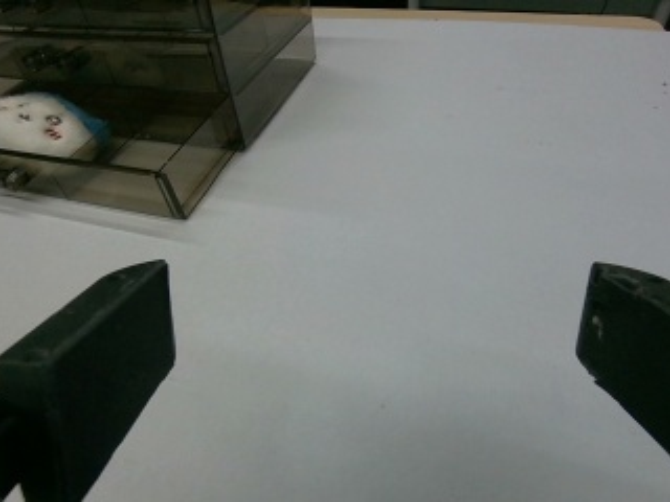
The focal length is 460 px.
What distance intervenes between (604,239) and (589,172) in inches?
2.06

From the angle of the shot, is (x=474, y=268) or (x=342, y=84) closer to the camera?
(x=474, y=268)

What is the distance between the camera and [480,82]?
316 millimetres

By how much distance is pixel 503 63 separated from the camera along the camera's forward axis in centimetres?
33.4

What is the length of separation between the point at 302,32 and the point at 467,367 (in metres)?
0.27

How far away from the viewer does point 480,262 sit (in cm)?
20.2

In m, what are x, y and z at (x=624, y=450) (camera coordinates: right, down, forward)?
(0.091, 0.063, 0.142)

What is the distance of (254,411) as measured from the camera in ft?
0.53

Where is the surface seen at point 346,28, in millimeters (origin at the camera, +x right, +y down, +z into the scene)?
(10, -200, 406)

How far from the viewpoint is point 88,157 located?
0.28 m

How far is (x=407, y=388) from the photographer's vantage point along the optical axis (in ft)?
0.54

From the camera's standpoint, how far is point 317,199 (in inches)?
9.48

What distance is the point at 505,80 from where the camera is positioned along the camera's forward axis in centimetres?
31.7

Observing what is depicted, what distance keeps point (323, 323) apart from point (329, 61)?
0.25 meters

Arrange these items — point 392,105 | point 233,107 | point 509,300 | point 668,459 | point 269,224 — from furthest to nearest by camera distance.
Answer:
1. point 392,105
2. point 233,107
3. point 269,224
4. point 509,300
5. point 668,459

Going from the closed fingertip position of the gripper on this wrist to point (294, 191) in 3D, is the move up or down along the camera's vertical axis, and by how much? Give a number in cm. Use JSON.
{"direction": "up", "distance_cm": 3.9}

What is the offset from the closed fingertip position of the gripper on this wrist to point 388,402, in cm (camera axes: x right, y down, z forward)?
(1.0, 4.7, 4.7)

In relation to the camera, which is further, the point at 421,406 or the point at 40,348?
the point at 421,406

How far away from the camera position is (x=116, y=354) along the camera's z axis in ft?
0.24

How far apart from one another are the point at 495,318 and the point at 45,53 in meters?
0.30

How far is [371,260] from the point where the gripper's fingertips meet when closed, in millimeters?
96

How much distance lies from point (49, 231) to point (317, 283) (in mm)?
153

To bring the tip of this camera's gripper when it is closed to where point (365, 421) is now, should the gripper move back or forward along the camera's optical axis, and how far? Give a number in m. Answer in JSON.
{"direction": "forward", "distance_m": 0.043}

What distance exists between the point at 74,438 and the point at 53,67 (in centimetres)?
29.4

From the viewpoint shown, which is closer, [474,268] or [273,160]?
[474,268]

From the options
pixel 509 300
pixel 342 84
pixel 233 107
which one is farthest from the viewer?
pixel 342 84

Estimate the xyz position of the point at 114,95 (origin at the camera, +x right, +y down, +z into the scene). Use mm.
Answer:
(-138, -97, 282)
